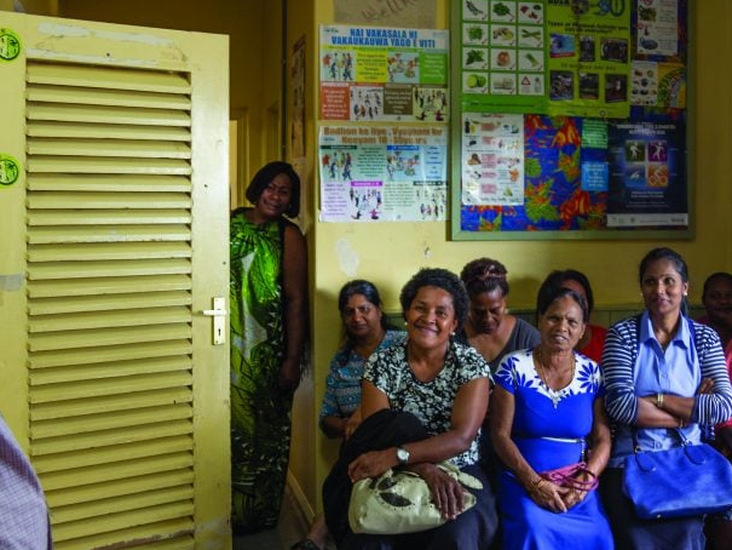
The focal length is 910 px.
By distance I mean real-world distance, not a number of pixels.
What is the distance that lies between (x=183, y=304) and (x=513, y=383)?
1037 mm

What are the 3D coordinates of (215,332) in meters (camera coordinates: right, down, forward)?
(-0.42, 0.16, 2.57)

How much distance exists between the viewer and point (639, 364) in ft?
9.55

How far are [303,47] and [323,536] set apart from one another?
6.54ft

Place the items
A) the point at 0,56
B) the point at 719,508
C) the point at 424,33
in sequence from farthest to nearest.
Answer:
the point at 424,33 > the point at 719,508 > the point at 0,56

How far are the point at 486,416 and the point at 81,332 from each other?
4.10ft

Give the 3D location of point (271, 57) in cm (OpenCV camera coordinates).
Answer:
(-51, -116, 495)

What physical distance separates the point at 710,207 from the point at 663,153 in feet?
1.11

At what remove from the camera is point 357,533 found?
248 cm

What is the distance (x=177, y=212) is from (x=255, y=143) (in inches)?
122

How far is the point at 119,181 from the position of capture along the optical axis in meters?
2.44

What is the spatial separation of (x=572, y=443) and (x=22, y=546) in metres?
2.04

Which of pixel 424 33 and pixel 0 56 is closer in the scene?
pixel 0 56

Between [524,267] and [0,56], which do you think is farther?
[524,267]

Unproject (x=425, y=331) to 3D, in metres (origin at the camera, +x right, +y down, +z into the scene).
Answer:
(0.18, 0.17, 2.70)

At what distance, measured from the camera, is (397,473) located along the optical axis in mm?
2518

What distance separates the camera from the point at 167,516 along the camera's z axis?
8.36ft

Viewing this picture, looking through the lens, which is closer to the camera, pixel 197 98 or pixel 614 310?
pixel 197 98

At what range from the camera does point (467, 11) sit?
369 cm

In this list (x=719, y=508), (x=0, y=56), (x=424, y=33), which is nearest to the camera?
(x=0, y=56)

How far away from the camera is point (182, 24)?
5352 mm

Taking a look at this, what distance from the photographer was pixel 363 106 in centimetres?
359

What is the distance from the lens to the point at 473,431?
2.65 meters
